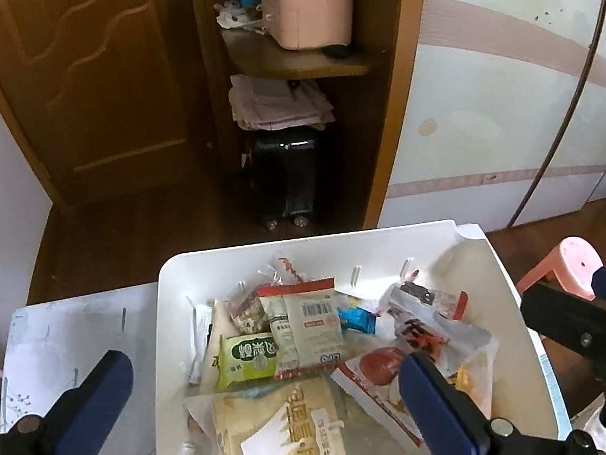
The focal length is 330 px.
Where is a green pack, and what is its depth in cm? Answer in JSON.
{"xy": [248, 356], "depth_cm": 27.7}
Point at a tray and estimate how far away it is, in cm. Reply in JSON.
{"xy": [177, 307], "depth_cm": 30.4}
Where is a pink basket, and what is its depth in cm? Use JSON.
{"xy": [308, 19], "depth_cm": 59.1}
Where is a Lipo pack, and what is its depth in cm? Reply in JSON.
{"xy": [308, 329], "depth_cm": 27.0}
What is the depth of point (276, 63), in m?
0.64
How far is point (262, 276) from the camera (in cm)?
31.1
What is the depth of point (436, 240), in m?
0.31
